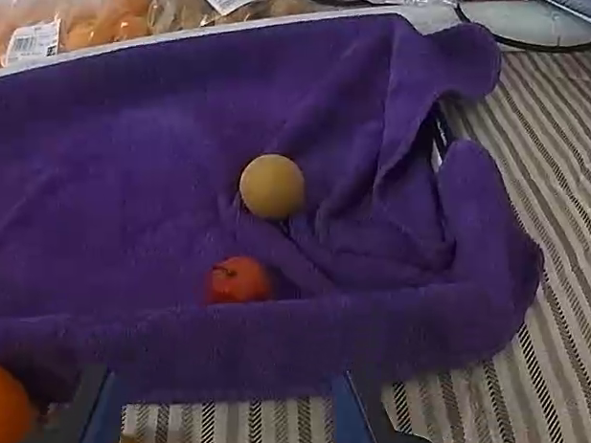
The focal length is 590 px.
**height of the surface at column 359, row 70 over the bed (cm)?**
2.5 centimetres

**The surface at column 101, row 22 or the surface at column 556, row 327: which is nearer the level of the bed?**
The surface at column 556, row 327

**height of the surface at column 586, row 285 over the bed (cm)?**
0.0 centimetres

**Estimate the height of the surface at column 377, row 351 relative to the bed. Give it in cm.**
2.1 centimetres

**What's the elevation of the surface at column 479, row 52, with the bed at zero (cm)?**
2.6 centimetres

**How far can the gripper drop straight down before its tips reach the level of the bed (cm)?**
5.6 centimetres

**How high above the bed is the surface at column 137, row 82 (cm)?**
2.3 centimetres

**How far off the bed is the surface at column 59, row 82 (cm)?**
3.1 centimetres

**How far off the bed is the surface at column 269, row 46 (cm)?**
3.1 centimetres

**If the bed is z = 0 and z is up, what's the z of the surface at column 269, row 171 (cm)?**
2.9 centimetres

